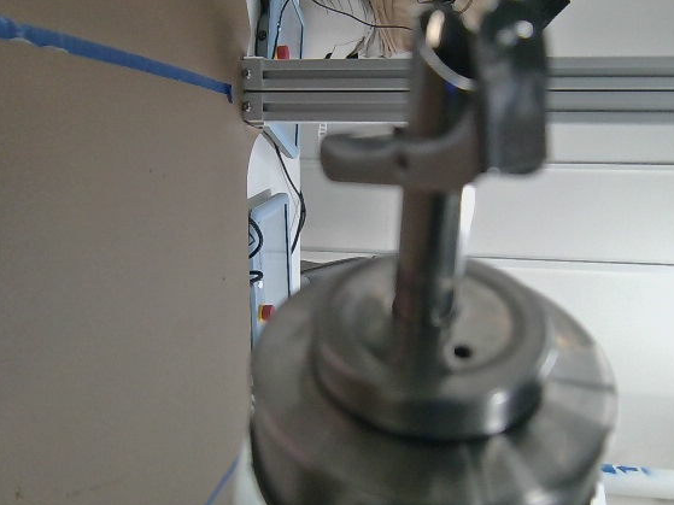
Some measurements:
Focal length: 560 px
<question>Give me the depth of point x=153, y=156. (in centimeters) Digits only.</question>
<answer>41.1</answer>
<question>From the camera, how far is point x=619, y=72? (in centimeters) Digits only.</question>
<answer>51.7</answer>
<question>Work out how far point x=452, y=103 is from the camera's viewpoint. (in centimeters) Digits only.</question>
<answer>11.1</answer>
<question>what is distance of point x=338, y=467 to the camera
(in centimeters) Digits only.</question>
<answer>12.1</answer>
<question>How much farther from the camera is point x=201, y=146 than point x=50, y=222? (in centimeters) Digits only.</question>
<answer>19.4</answer>
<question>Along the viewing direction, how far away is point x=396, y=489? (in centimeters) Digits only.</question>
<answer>11.7</answer>
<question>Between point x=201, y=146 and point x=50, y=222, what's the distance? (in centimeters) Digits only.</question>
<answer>21.2</answer>
